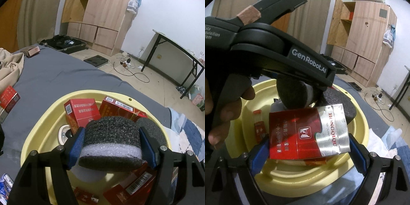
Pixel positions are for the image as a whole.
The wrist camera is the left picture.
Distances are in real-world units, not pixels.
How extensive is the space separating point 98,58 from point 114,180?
149.2cm

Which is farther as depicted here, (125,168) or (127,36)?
(127,36)

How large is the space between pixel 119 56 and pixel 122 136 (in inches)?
73.49

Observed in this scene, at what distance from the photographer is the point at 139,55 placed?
5.634 feet

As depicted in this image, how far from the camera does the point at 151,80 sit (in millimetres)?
1436

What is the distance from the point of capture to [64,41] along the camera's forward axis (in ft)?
4.376

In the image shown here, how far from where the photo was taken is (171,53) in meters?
1.343

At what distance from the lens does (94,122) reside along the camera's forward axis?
10.7 centimetres

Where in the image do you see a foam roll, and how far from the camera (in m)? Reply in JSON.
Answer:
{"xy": [111, 142], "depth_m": 0.081}

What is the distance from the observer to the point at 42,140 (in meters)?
0.137

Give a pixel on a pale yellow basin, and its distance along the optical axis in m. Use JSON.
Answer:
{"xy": [32, 142], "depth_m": 0.116}

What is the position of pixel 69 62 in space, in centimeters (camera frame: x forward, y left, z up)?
(30.4, 11.3, 13.4)

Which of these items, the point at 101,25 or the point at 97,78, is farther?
the point at 101,25

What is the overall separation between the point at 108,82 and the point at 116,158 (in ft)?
0.778

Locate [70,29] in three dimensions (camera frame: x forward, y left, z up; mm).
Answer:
(1452, 651, 1401)

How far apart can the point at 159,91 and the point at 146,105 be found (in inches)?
51.28

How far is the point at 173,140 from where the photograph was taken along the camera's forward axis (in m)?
0.196

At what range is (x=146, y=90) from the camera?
4.015ft

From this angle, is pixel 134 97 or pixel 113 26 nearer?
pixel 134 97
